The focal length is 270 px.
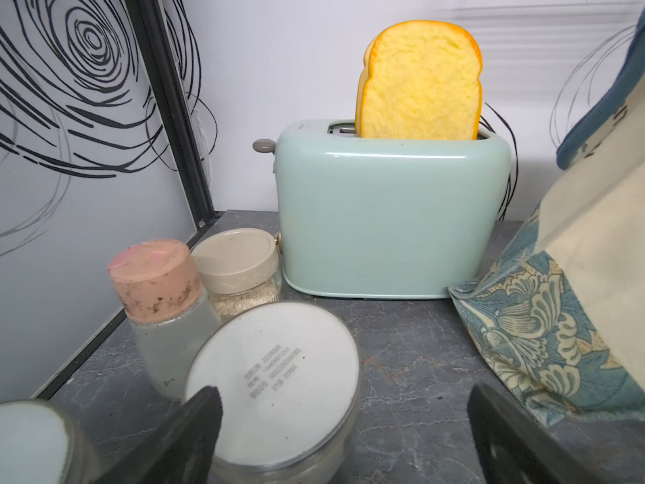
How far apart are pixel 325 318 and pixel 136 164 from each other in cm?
39.6

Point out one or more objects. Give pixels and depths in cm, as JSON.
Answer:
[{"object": "white-lidded jar", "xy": [273, 380], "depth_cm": 12.9}]

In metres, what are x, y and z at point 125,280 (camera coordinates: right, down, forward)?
(-0.121, 0.022, 0.178)

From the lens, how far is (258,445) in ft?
0.354

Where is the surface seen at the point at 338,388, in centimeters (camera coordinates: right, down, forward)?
(0.8, 6.3, 12.4)

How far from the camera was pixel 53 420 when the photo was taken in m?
0.123

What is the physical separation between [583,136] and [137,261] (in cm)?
35.9

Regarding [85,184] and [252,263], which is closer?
[252,263]

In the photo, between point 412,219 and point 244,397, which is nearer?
point 244,397

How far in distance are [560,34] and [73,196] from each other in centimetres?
65.9

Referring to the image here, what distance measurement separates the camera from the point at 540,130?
421 millimetres

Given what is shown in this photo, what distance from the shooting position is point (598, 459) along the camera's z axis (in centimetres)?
17.0

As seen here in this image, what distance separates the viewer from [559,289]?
0.584ft

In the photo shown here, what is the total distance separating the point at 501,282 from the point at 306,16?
1.392ft

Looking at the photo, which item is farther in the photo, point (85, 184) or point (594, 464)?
point (85, 184)

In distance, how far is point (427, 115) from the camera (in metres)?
0.236

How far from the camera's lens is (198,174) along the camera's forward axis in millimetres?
519

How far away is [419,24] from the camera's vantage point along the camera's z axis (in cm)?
21.9
